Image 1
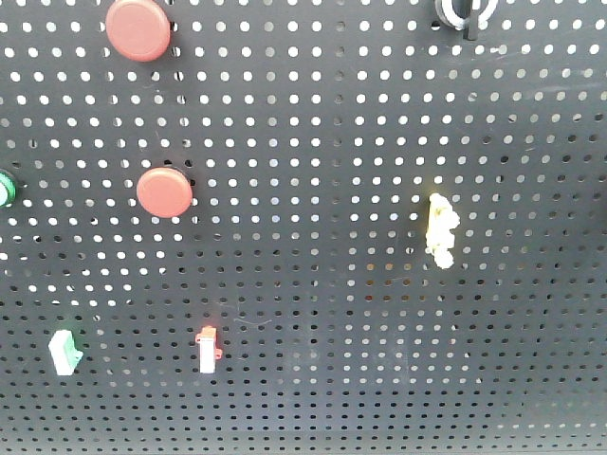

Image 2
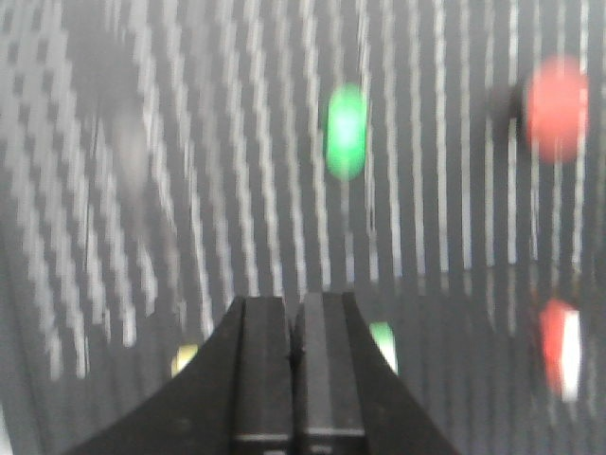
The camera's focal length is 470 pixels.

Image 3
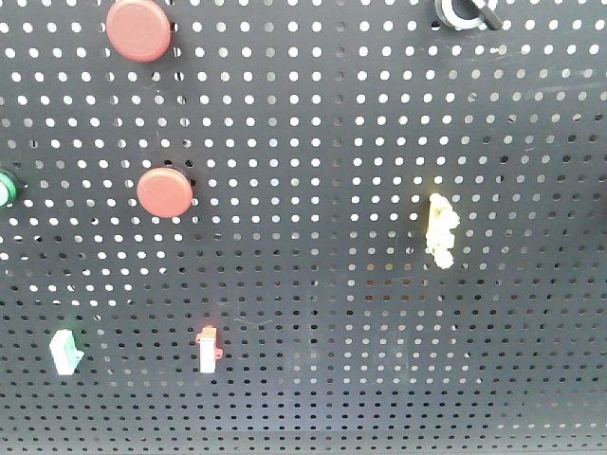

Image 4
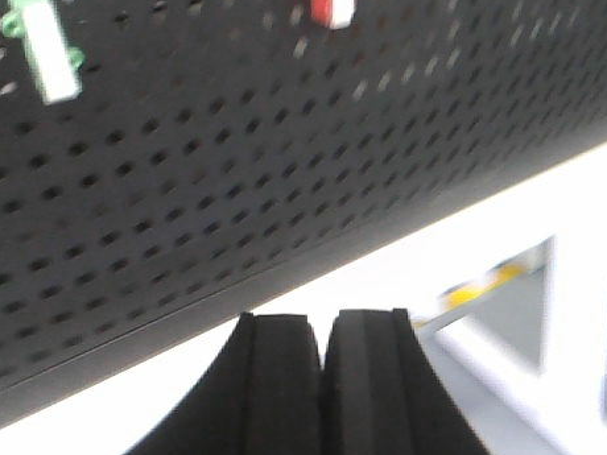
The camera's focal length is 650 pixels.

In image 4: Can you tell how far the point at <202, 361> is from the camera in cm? 35.2 cm
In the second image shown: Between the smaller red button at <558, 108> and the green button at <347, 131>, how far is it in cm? 12.4 cm
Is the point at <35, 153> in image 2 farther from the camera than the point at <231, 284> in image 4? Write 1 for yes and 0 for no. 0
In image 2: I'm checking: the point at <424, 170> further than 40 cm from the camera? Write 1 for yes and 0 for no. 0
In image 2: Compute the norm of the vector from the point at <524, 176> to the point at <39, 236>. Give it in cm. 30.6 cm
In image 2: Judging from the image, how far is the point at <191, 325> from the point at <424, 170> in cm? 17.9 cm
